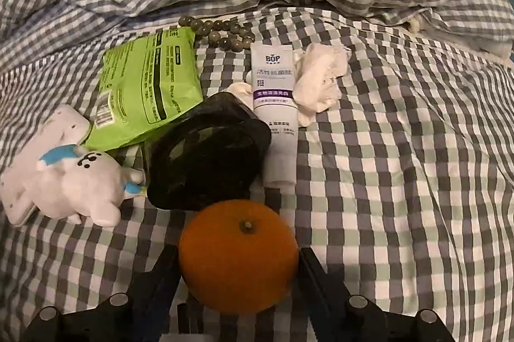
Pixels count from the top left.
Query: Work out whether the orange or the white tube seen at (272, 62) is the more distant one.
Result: the white tube
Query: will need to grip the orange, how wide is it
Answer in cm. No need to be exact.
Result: 5 cm
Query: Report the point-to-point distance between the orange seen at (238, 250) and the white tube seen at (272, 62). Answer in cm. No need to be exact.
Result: 14 cm
